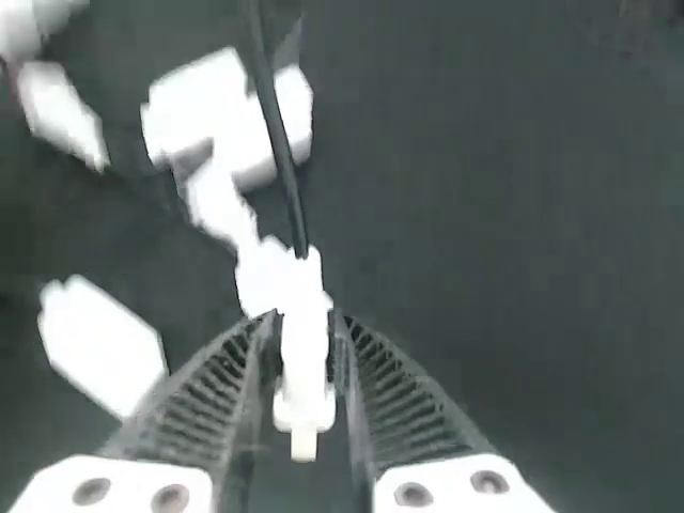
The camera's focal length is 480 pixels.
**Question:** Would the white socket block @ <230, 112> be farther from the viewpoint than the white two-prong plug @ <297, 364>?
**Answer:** Yes.

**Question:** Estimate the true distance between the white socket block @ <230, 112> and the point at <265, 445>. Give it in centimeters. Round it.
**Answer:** 17 cm.

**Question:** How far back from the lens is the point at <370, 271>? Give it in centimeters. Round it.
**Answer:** 28 cm.

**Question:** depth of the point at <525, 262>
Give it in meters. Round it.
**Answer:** 0.30 m.

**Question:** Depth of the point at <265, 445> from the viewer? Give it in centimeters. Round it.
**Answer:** 25 cm.

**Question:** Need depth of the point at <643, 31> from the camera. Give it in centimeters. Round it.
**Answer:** 35 cm.

